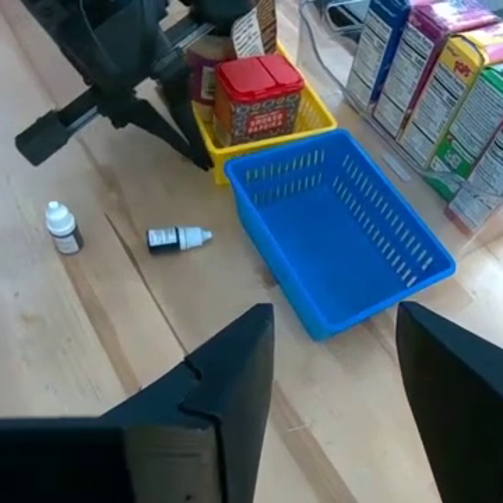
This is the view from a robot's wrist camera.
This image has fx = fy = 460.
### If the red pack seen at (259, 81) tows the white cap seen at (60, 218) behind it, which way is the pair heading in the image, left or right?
right

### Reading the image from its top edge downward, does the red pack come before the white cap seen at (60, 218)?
yes

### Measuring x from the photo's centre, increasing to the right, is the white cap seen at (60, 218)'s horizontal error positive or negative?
negative

